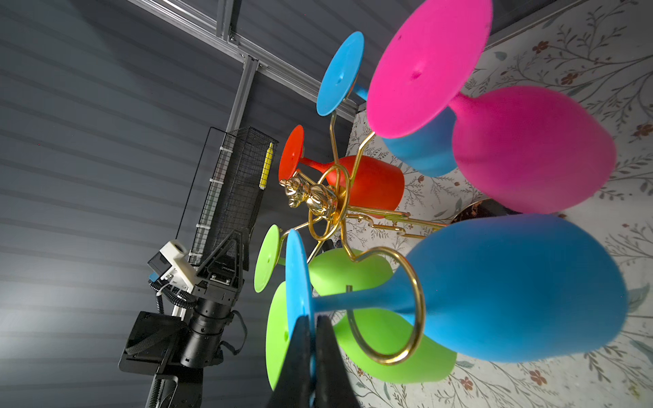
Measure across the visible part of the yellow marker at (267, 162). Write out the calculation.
Physical size: about 11.7 cm
Opposite edges: (261, 189), (272, 143)
Size in pixels = sqrt((272 - 261)^2 + (189 - 143)^2) = 47 px
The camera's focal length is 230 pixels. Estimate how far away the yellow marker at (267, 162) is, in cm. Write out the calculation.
Depth = focal length * physical size / size in pixels = 230 * 11.7 / 47 = 57.3 cm
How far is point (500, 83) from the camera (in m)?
0.388
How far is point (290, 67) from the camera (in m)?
0.721
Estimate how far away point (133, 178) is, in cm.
58.8
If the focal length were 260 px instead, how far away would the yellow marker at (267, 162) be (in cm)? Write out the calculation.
Depth = focal length * physical size / size in pixels = 260 * 11.7 / 47 = 64.7 cm
